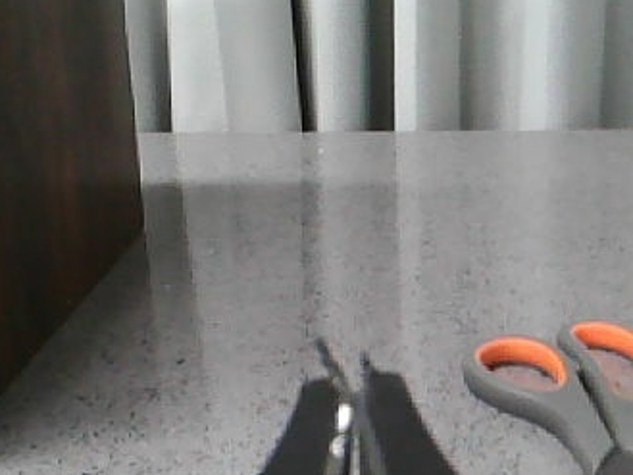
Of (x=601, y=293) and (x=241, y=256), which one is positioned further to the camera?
(x=241, y=256)

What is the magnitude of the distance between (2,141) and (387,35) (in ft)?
1.455

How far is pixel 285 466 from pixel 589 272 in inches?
15.72

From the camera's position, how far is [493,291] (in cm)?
44.8

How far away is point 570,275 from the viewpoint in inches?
18.18

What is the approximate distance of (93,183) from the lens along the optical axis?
46.4 centimetres

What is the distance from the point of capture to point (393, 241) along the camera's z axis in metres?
0.520

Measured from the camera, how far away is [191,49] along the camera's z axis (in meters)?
0.761

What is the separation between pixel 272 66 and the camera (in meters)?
0.753

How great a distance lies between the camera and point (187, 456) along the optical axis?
0.328 metres

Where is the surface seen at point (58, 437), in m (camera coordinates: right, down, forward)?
(-0.091, 0.070, 0.343)

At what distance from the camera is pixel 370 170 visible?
25.75 inches

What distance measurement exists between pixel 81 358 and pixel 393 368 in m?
0.130

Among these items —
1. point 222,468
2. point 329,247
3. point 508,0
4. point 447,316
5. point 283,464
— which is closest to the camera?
point 283,464

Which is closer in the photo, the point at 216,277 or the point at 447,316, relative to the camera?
the point at 447,316

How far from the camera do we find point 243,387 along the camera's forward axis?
37.2 centimetres

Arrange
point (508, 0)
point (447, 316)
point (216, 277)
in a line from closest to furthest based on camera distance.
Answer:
point (447, 316), point (216, 277), point (508, 0)

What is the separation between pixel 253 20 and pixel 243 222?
0.780 ft

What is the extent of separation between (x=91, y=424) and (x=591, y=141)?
1.564ft

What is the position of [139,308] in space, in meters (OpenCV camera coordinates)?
(-0.083, 0.033, 0.447)

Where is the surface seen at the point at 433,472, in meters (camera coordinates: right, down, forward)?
(0.011, 0.022, 0.090)

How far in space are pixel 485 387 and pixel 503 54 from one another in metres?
0.462

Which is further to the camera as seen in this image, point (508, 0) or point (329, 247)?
point (508, 0)
